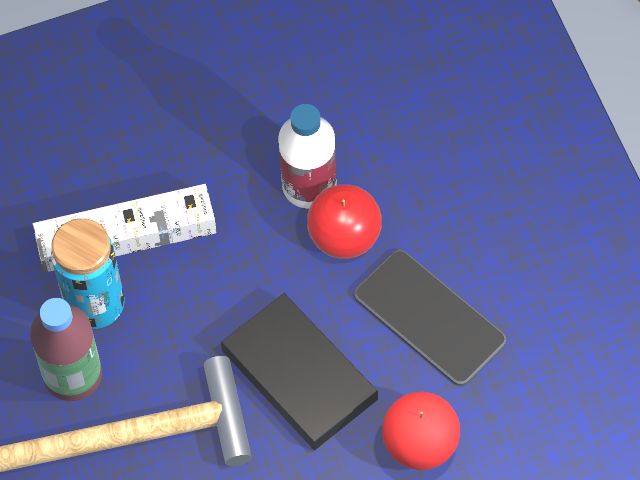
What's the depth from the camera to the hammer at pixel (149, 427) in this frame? 8.1 ft
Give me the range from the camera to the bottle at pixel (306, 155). 8.2 ft
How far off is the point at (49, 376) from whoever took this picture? 8.1 ft
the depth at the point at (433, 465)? 8.0 ft
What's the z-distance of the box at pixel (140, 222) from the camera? 8.4 ft
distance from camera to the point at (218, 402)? 8.1 ft
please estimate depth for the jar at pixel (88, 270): 8.0 ft
